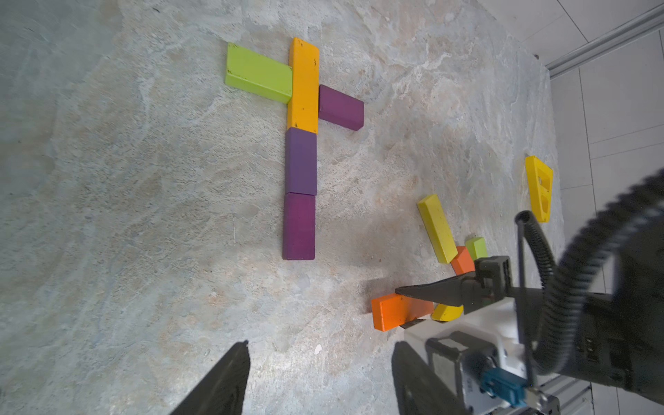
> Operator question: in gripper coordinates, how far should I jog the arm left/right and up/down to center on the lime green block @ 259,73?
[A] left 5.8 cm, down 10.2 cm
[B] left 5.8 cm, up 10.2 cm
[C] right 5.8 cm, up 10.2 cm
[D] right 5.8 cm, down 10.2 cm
[B] left 5.8 cm, up 10.2 cm
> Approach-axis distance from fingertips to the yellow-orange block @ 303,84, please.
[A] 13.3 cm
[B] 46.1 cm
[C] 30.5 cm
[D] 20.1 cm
[D] 20.1 cm
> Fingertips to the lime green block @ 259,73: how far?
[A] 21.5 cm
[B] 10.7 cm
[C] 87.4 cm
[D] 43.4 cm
[A] 21.5 cm
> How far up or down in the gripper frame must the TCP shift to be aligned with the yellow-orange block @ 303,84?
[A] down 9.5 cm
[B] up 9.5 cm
[B] up 9.5 cm
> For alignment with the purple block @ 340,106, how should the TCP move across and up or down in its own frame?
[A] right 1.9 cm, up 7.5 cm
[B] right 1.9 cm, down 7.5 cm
[A] right 1.9 cm, up 7.5 cm
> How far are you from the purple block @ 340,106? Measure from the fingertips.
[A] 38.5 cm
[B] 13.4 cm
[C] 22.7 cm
[C] 22.7 cm
